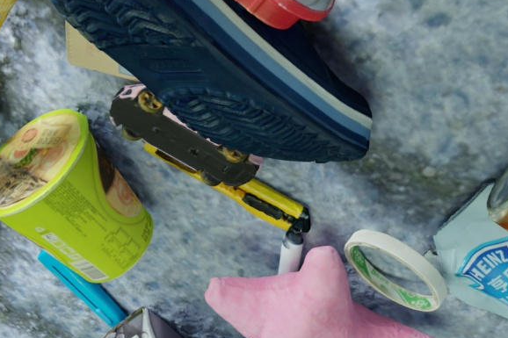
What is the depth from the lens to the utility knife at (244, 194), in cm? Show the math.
Edges: (146, 143), (304, 233)
True span across the line of sight ≈ 14.7 cm
Span in the image = √((304 - 146)² + (233 - 143)²) = 182 px
Focal length ≈ 810 px
Depth = focal length × true span / span in the image = 810 × 14.7 / 182 = 65.4 cm
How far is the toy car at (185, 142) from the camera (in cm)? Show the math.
Edges: (114, 96), (250, 180)
True span across the line of sight ≈ 12.0 cm
Span in the image = √((250 - 114)² + (180 - 96)²) = 160 px
Depth = focal length × true span / span in the image = 810 × 12.0 / 160 = 60.8 cm
